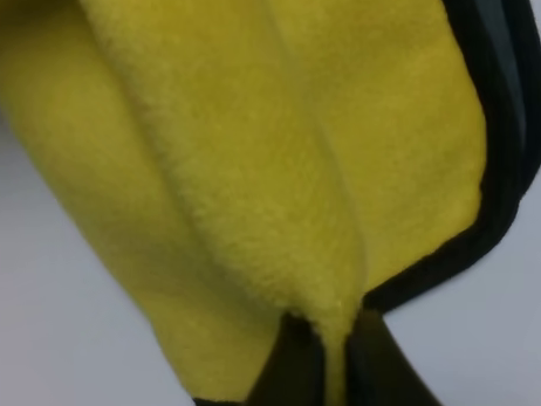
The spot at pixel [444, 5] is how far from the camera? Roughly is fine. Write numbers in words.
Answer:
Eight inches
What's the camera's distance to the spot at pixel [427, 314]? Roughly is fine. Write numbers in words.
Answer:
Ten inches
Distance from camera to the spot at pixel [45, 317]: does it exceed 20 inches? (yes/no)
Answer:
No
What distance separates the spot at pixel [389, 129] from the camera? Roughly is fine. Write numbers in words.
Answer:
Eight inches
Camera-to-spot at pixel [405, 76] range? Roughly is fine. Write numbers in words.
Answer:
Eight inches
